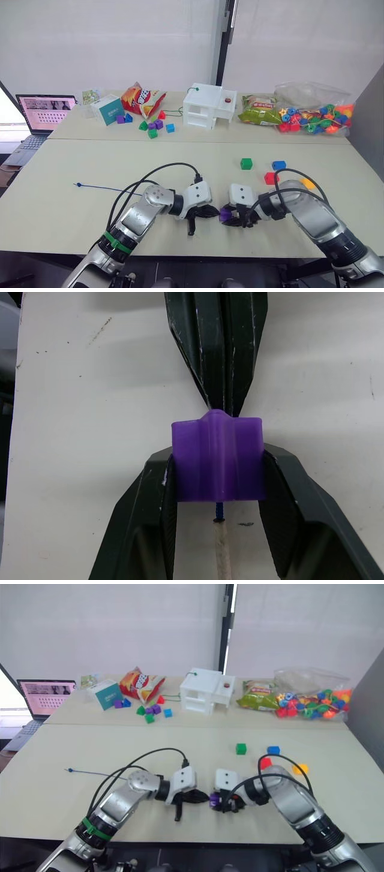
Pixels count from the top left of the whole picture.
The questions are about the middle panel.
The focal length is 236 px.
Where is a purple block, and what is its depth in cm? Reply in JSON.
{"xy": [218, 457], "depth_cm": 7.5}
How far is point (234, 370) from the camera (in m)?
0.08
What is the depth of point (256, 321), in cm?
8.2
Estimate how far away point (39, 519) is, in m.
0.10
